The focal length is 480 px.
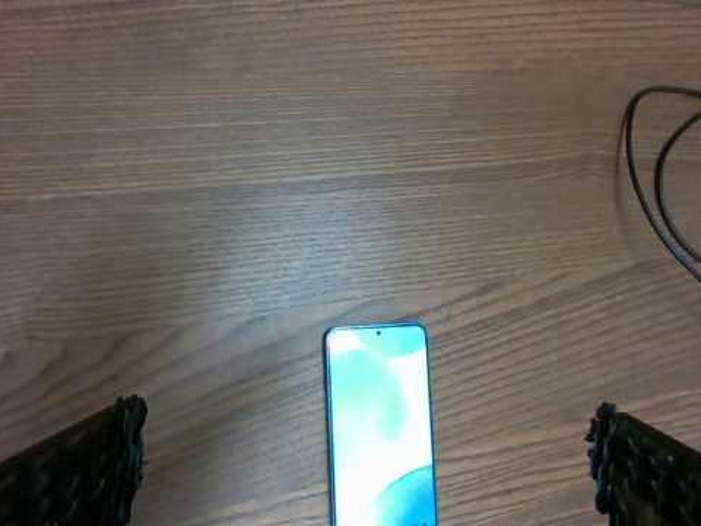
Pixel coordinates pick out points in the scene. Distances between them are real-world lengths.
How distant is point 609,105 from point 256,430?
412 mm

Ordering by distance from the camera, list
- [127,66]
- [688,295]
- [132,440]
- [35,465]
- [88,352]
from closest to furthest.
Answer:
[35,465] → [132,440] → [88,352] → [127,66] → [688,295]

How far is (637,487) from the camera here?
0.079m

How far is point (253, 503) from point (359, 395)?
3.84 inches

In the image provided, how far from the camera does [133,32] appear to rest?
32.7 cm

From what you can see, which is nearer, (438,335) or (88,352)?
(88,352)

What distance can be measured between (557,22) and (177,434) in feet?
1.505

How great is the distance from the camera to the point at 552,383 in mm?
378

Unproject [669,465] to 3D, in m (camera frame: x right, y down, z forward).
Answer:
(0.050, 0.031, 0.071)

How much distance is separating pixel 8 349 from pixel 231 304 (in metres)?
0.130

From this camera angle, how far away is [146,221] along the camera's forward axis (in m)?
0.315

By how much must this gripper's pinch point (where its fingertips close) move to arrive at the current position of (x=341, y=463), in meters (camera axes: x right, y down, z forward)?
(-0.010, 0.102, 0.226)

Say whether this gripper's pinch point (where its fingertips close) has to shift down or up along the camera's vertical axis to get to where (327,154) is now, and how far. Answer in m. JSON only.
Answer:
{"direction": "up", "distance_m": 0.114}

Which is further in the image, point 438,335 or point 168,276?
point 438,335

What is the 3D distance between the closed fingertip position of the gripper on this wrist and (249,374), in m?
0.239

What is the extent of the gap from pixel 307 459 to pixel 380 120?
25.2cm

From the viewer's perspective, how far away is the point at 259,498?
312mm

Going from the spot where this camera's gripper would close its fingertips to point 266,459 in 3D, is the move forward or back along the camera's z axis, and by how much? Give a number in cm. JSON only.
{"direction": "forward", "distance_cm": 22.1}

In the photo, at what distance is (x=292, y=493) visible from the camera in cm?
31.8

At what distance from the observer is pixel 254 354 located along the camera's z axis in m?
0.322

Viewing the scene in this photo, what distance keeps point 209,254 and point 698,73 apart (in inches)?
19.87

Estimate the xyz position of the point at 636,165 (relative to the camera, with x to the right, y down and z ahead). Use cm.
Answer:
(26.6, -9.0, 42.8)

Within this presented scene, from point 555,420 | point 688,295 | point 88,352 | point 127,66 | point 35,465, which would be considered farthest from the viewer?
point 688,295

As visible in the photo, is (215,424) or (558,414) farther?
(558,414)

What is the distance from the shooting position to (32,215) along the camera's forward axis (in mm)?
299

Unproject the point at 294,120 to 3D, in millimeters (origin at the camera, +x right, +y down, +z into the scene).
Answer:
(-41, -104, 349)

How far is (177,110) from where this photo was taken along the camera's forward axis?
328 mm
